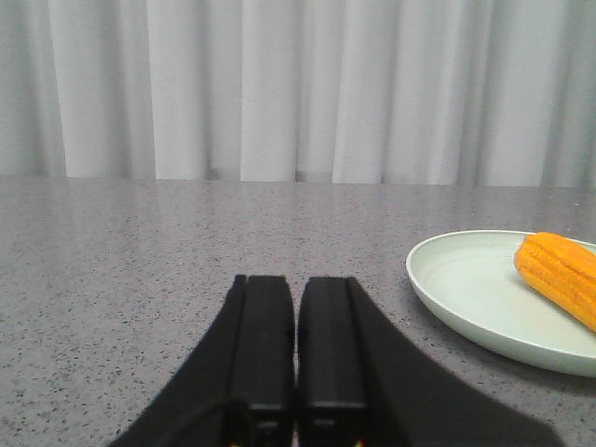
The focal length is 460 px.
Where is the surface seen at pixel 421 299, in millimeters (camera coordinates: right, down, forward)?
(86, 67, 320)

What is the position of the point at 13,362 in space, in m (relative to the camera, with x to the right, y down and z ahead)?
(-0.173, 0.097, 0.278)

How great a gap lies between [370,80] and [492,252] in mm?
342

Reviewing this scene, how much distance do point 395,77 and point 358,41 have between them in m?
0.077

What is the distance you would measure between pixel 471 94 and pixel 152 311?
21.75 inches

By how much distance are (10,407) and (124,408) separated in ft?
0.197

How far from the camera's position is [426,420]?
0.204 feet

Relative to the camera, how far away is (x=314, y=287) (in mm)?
109

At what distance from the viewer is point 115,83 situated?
0.696 metres

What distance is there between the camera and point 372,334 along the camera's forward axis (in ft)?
0.279

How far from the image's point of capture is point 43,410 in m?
0.240

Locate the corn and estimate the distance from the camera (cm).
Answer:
(561, 277), 32.7 cm

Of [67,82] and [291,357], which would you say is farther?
[67,82]

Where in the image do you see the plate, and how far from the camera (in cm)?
(466, 290), 36.2 cm

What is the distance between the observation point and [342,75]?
0.658 meters

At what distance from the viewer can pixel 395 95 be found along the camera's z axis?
672mm

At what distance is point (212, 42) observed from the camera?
0.671 meters

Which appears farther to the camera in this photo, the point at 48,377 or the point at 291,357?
the point at 48,377

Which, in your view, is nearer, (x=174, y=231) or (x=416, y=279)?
(x=416, y=279)
